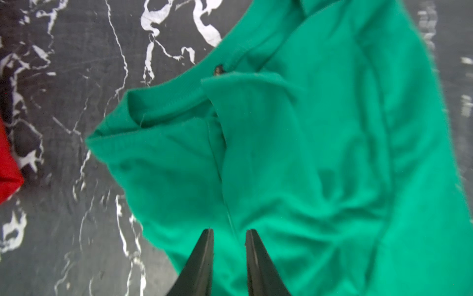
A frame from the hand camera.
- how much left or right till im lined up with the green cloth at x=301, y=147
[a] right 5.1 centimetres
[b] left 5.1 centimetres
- [a] right 5.1 centimetres
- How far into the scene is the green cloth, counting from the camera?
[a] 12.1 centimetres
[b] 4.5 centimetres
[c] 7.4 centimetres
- [a] 12.1 centimetres
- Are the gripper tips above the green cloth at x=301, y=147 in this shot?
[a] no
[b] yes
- [a] no
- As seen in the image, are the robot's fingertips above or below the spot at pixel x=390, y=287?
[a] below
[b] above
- [b] above
